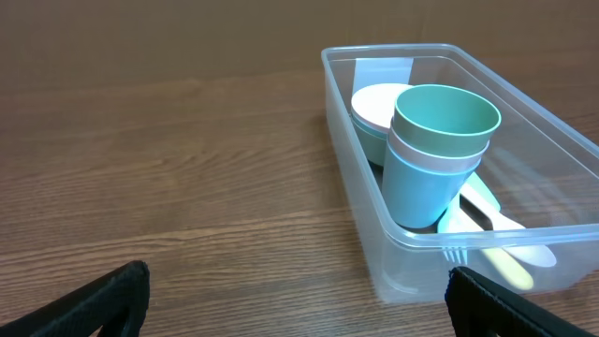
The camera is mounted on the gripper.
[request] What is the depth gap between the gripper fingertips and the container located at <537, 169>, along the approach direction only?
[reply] 18.9 centimeters
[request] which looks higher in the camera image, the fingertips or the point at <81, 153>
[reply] The point at <81, 153>
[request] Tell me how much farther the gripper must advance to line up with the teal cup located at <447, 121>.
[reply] 18.5 centimeters
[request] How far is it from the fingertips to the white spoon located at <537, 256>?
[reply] 17.8 centimeters
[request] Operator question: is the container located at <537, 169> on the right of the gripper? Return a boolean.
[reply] True
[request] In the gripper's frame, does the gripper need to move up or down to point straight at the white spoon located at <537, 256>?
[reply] Down
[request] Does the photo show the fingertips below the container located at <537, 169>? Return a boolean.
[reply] True
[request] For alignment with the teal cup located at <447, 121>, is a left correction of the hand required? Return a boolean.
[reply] False
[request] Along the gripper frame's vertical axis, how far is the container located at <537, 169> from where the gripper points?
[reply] Down: 5.5 centimeters
